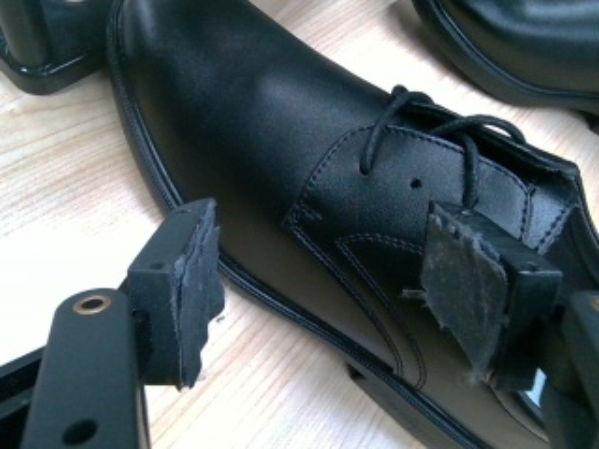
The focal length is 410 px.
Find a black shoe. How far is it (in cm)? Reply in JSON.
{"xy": [326, 158], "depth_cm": 14.2}
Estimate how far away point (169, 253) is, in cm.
7.6
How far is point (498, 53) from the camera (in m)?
0.28
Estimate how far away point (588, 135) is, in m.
0.33
